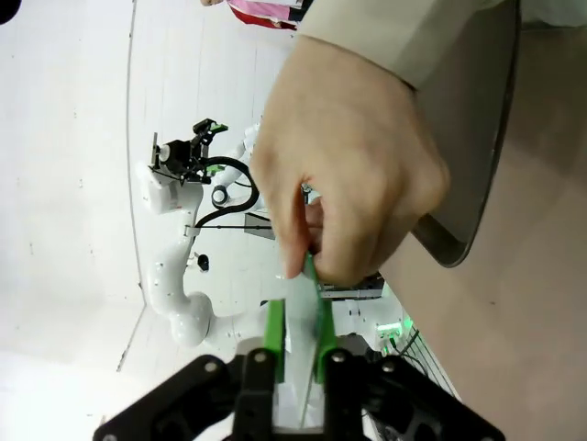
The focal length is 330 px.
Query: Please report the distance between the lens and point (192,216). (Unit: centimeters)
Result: roughly 90 centimeters
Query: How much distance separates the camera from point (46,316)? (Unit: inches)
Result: roughly 119 inches
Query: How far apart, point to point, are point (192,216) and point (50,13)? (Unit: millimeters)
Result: roughly 3251 millimeters
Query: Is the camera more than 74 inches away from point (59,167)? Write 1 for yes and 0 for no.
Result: 1
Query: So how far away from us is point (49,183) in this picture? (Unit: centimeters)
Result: roughly 284 centimeters
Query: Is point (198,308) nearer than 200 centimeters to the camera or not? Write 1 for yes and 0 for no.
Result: 1
